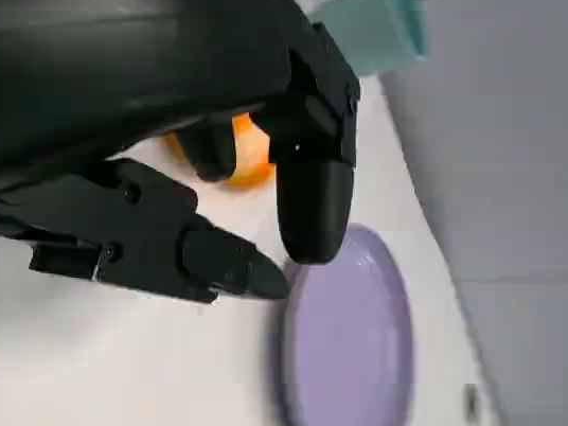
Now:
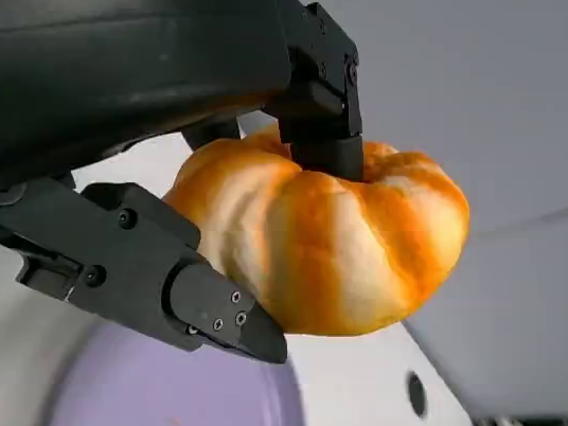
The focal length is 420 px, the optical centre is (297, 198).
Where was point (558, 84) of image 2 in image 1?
out of view
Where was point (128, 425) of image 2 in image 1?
[310, 315]
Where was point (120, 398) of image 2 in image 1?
[308, 294]
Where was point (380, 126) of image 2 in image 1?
[507, 155]
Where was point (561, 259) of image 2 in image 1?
out of view
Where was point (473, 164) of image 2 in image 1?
out of view
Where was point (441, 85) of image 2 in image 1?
out of view
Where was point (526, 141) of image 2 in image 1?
out of view
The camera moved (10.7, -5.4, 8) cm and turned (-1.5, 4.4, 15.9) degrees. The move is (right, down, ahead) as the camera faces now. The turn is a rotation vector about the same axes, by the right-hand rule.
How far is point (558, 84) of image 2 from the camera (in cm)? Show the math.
In image 1: out of view, so can't triangulate
Estimated depth ≈ 38.6 cm
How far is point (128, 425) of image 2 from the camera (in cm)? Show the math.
In image 1: (310, 315)
Lens distortion: small
With the camera's turn undone = (310, 315) rotated by (1.5, -4.4, -15.9) degrees = (308, 300)
Parallax in x = 308 − 128 = 180 px
Pixels from centre = 308 − 297 = 11 px
Depth = (focal length × move right − pixels from centre × move ahead) ÷ parallax = (420 × 10.7 − 11 × 8) ÷ 180 = (4494 − 88) ÷ 180 = 4406 ÷ 180 = 24.5 cm
